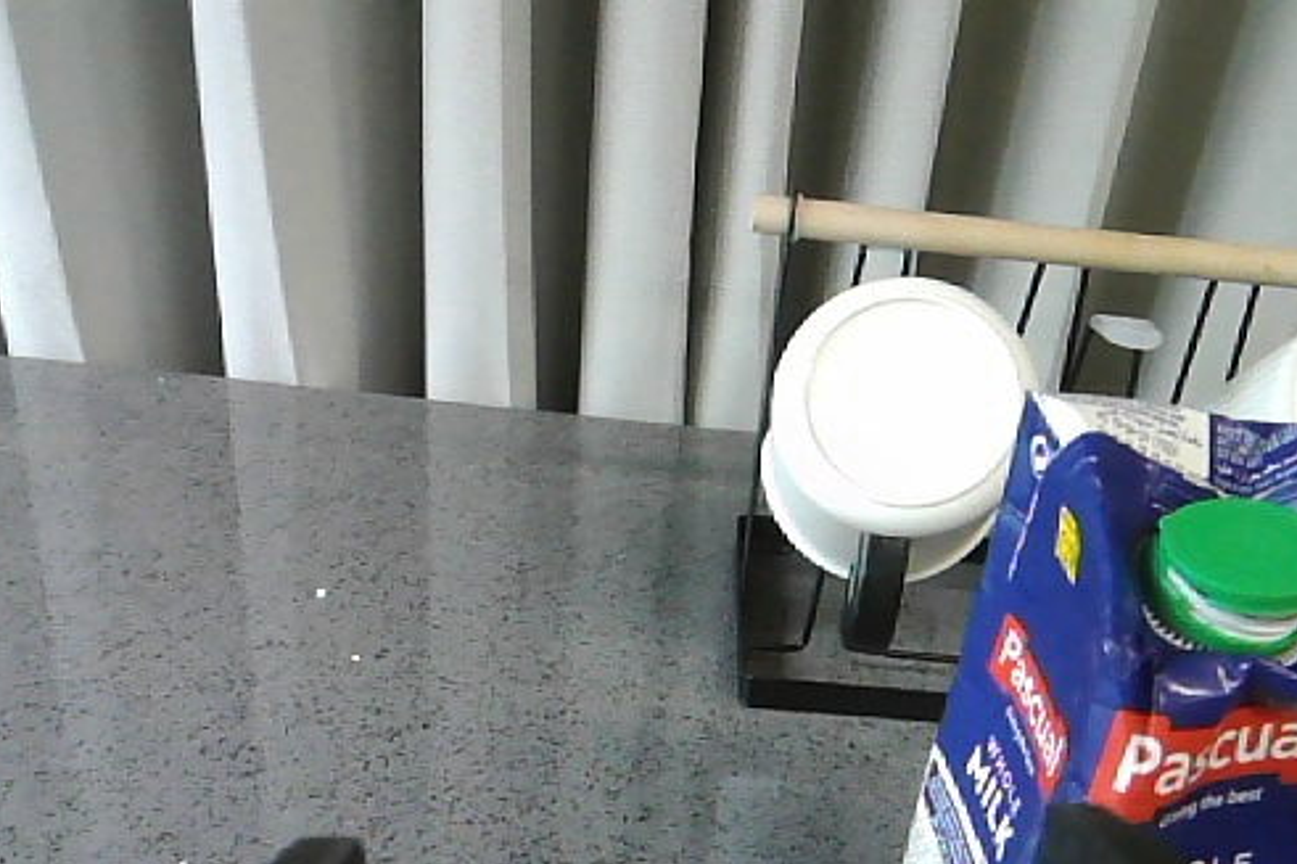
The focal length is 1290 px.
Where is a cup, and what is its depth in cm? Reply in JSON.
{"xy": [904, 376], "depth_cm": 41.7}
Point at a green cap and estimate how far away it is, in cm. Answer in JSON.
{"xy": [1240, 566], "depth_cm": 22.3}
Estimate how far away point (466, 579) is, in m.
0.551
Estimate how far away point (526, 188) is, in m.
0.652
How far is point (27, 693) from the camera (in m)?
0.458
